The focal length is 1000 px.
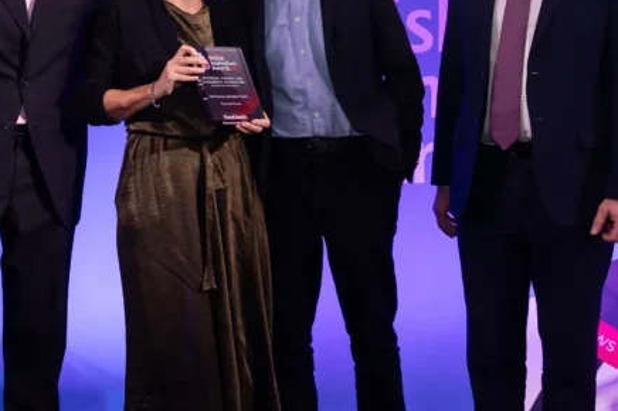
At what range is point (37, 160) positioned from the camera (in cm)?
283

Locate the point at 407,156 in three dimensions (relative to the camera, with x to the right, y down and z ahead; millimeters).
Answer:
(304, -152, 3118)

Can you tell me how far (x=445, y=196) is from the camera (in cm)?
328

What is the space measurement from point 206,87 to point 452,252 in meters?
2.34

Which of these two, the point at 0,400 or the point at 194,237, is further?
the point at 0,400

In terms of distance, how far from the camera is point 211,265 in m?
2.74

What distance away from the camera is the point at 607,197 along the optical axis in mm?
2872

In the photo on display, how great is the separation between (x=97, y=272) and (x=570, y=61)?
2595 mm

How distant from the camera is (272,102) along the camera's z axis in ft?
9.76

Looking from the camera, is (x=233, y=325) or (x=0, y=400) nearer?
(x=233, y=325)

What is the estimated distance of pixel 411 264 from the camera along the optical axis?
4670 millimetres

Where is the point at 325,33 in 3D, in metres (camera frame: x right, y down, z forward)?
(0.05, -0.52, 2.98)

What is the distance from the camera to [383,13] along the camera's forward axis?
9.96ft

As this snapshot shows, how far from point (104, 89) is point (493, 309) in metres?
1.32

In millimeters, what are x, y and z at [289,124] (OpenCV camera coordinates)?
(-58, -244, 2996)

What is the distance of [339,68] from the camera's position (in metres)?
2.97

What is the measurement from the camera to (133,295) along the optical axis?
2.74m

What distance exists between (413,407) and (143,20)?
2641 millimetres

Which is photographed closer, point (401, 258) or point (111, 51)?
point (111, 51)

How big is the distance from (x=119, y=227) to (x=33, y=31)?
621 mm

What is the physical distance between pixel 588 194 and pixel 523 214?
0.19 meters
